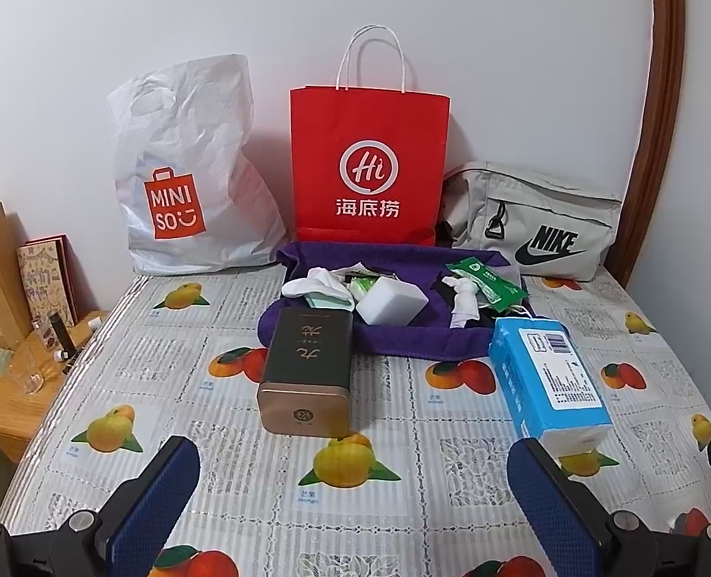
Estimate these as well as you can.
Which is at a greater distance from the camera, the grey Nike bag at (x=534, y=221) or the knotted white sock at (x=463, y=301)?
the grey Nike bag

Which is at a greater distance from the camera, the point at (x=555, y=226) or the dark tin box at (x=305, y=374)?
the point at (x=555, y=226)

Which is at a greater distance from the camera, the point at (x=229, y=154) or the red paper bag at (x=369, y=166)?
the red paper bag at (x=369, y=166)

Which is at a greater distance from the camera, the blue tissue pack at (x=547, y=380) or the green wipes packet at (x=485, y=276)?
the green wipes packet

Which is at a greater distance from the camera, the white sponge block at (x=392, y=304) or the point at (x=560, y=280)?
the point at (x=560, y=280)

